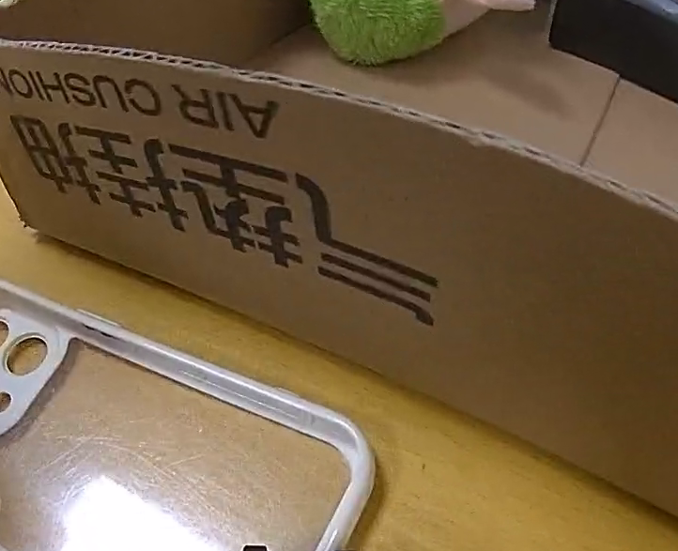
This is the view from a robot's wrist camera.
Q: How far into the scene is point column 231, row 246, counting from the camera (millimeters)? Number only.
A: 140
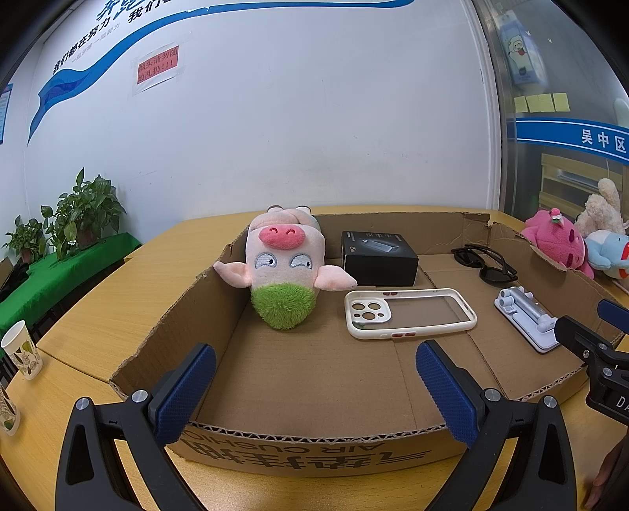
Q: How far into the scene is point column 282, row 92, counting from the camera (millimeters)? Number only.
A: 681
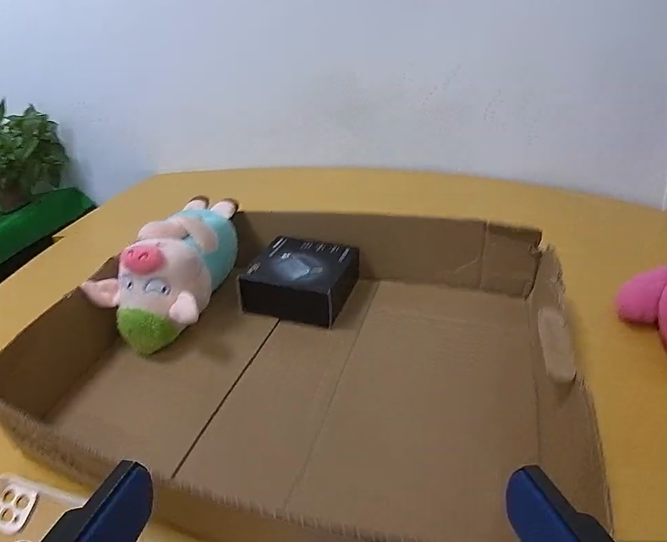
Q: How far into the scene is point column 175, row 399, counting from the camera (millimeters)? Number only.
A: 333
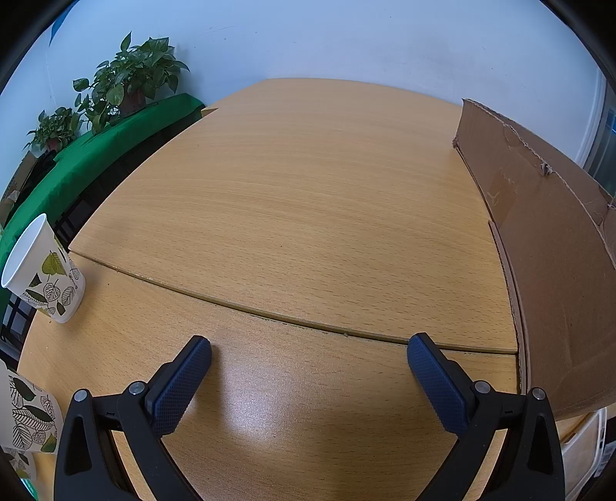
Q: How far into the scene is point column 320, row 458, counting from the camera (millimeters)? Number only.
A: 75
